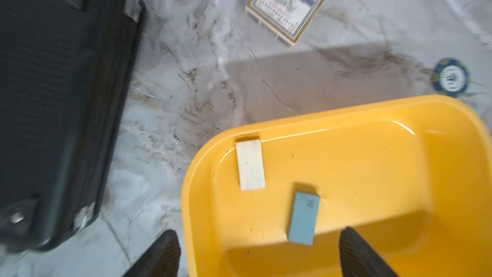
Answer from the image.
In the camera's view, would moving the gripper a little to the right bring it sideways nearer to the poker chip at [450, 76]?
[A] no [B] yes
B
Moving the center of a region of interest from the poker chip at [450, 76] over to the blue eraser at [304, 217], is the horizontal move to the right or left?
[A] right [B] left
B
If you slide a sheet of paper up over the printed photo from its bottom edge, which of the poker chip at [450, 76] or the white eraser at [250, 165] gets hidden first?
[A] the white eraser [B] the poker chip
A
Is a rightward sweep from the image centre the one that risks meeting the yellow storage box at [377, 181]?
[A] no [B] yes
B
